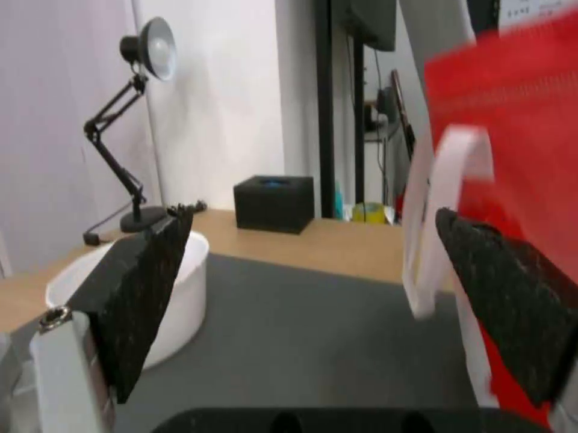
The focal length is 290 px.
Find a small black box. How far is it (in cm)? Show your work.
Location: (271, 203)
Edges: (235, 203), (314, 205)
Span in pixels = √((314 − 235)² + (205 − 203)²) = 79 px
Physical span ≈ 22.6 cm
Depth = focal length × physical span / span in pixels = 290 × 22.6 / 79 = 83.0 cm
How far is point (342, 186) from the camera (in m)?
1.405
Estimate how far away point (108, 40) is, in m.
1.064
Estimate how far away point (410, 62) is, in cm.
269.2
